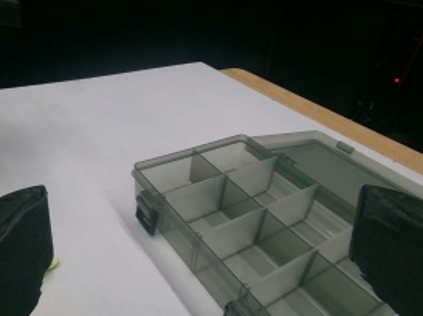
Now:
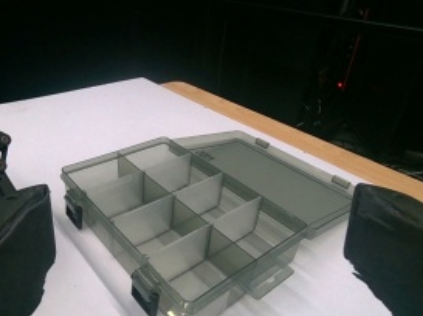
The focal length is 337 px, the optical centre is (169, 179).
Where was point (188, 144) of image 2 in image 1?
[265, 144]
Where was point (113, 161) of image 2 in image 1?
[188, 159]
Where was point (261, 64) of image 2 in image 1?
[314, 53]
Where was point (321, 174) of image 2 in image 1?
[421, 190]
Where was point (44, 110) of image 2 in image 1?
[100, 93]
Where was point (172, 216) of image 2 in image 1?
[259, 230]
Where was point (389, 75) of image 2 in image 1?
out of view
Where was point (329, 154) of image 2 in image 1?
[419, 164]
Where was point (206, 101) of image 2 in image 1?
[271, 92]
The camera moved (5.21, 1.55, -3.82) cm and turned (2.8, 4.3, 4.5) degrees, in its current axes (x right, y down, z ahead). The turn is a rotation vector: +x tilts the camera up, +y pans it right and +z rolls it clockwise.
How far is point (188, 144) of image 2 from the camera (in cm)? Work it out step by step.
In image 1: (265, 144)
Lens distortion: small
Corrected for the turn = (265, 144) rotated by (-2.8, -4.3, -4.5) degrees = (236, 155)
Parallax in x = 236 - 188 = 48 px
Pixels from centre = 236 - 169 = 67 px
Depth = (focal length * move right - pixels from centre * move ahead) / parallax = (337 * 5.21 - 67 * (-3.82)) / 48 = (1755.77 - (-255.94)) / 48 = 2011.71 / 48 = 41.9 cm
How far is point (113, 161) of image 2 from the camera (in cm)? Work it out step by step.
In image 1: (188, 159)
Lens distortion: small
Corrected for the turn = (188, 159) rotated by (-2.8, -4.3, -4.5) degrees = (162, 175)
Parallax in x = 162 - 113 = 49 px
Pixels from centre = 162 - 169 = -7 px
Depth = (focal length * move right - pixels from centre * move ahead) / parallax = (337 * 5.21 - (-7) * (-3.82)) / 49 = (1755.77 - 26.74) / 49 = 1729.03 / 49 = 35.3 cm
